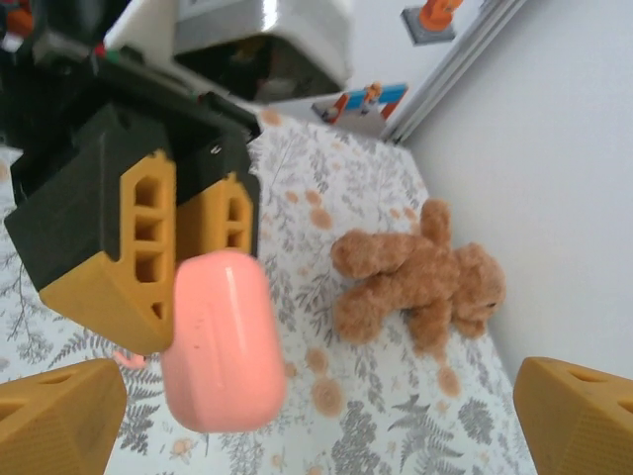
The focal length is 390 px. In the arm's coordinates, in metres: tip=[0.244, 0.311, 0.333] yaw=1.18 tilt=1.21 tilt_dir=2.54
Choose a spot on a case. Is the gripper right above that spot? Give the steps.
Case: at (223, 341)
Where the gripper would land: (261, 418)
Offset right in the image ≈ -0.017 m
Offset up in the image ≈ 0.020 m
Image right, in the arm's axes = (cos(yaw), sin(yaw)) = (cos(1.18), sin(1.18)) = (0.381, 0.925)
Image up, in the arm's axes = (-sin(yaw), cos(yaw)) = (-0.925, 0.381)
Move = offset right × image right + offset up × image up = -0.017 × (0.381, 0.925) + 0.020 × (-0.925, 0.381) = (-0.025, -0.008) m
Goal = tip + move = (0.244, 0.311) + (-0.025, -0.008) = (0.219, 0.303) m
Length of the move = √((-0.025)² + (-0.008)²) = 0.026 m
Lined up (within 0.02 m)? 0.026 ≥ 0.02, so no
